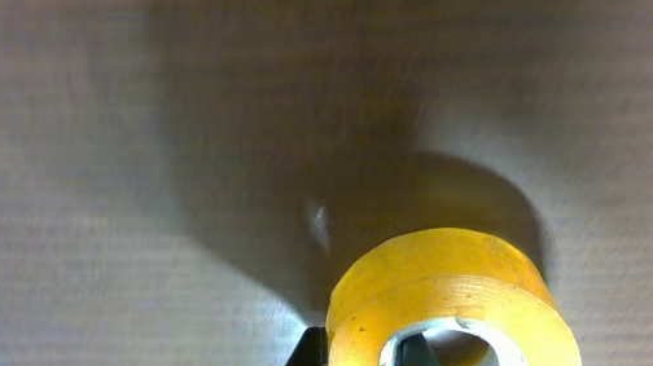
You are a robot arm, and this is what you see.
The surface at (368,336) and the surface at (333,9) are 5.8 centimeters apart.
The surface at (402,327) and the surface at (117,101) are 6.7 centimeters apart.
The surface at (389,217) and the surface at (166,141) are 4.7 centimeters apart.
